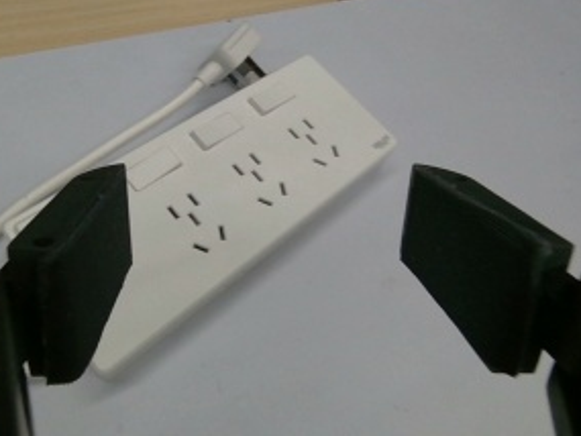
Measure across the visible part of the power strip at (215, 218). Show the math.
Physical size ≈ 8.4 cm
Edges: (154, 141), (252, 263)
Size in the image = √((252 - 154)² + (263 - 141)²) = 156 px
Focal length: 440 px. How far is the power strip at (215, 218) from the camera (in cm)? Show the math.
Depth = focal length × physical size / size in the image = 440 × 8.4 / 156 = 23.7 cm
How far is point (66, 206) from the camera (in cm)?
8.4
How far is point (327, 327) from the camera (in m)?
0.23
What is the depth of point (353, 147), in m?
0.26
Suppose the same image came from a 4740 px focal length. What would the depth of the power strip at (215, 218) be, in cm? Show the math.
Depth = focal length × physical size / size in the image = 4740 × 8.4 / 156 = 255.2 cm
